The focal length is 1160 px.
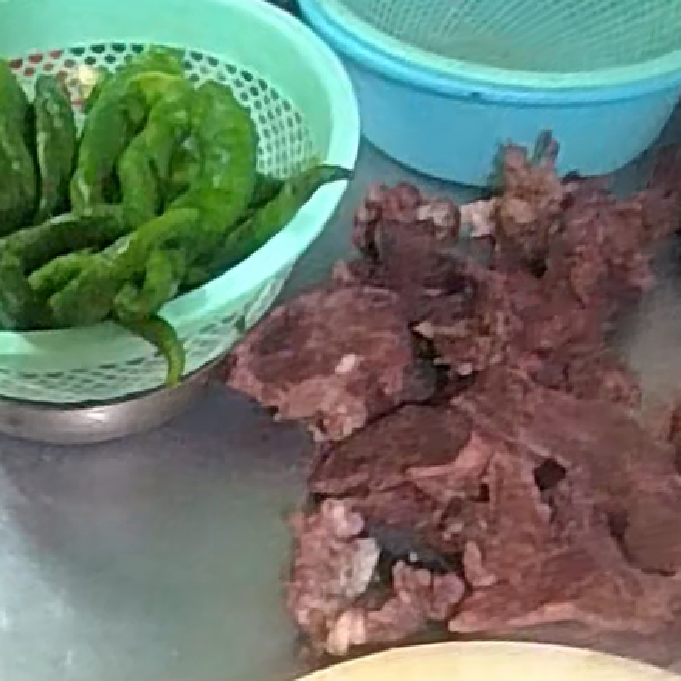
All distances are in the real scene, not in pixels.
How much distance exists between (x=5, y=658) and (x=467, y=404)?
0.968 feet

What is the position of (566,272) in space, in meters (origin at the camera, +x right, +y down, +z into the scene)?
(0.142, -0.043, 0.739)

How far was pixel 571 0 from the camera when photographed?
108.8 cm

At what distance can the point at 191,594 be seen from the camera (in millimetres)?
617

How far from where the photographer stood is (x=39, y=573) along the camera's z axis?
62.8 cm

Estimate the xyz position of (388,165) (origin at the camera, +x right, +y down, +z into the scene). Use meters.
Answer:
(0.038, -0.140, 0.932)

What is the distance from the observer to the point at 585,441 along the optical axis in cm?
65.4

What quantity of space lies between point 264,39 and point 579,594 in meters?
0.392

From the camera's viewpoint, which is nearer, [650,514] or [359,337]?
[650,514]

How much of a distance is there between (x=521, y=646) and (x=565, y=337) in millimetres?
221

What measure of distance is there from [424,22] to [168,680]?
0.704 metres

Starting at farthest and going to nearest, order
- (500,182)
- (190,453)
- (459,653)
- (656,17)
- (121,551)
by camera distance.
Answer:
(656,17) > (500,182) > (190,453) > (121,551) > (459,653)

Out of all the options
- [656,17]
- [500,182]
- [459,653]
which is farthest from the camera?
[656,17]

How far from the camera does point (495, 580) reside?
0.589 m

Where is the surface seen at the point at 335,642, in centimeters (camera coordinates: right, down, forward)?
(-0.2, 15.1, 57.5)

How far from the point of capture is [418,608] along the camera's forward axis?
1.932ft

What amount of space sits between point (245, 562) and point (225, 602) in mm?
27

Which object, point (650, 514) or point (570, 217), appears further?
point (570, 217)

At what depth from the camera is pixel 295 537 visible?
2.084 ft

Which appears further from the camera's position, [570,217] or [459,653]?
[570,217]

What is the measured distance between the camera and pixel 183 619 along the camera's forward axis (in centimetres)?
60.6

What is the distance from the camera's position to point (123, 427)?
0.662 m

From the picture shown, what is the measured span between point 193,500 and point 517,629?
213mm
